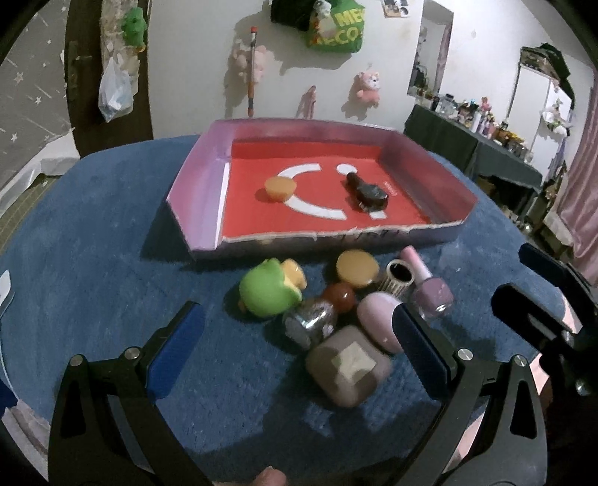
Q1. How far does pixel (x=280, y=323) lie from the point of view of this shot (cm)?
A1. 16.3 cm

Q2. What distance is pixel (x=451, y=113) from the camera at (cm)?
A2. 116.2 cm

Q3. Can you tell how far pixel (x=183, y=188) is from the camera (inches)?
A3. 7.1 in

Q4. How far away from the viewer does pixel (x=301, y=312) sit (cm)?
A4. 14.5 cm

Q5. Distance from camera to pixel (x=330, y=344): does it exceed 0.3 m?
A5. no

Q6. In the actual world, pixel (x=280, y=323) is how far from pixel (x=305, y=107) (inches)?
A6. 58.4 in

